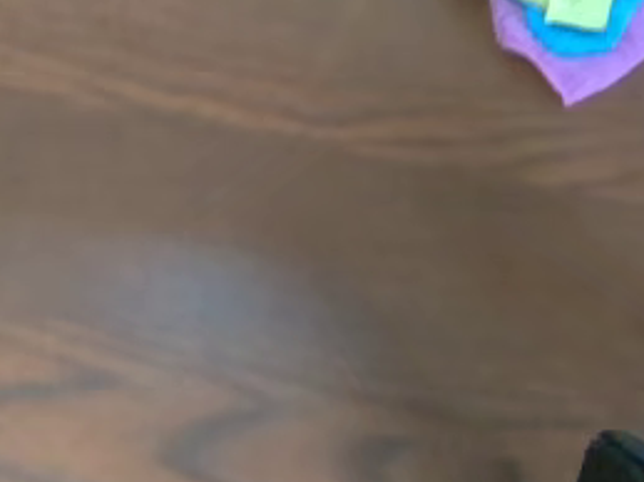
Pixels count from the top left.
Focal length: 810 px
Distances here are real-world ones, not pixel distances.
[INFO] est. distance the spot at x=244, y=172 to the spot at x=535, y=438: 22.3 cm
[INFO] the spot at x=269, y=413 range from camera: 43.9 cm
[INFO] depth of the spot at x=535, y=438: 46.4 cm
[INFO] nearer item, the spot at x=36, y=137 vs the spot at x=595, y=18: the spot at x=36, y=137
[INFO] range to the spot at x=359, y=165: 52.9 cm
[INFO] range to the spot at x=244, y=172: 50.8 cm
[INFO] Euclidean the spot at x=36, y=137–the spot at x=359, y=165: 20.8 cm
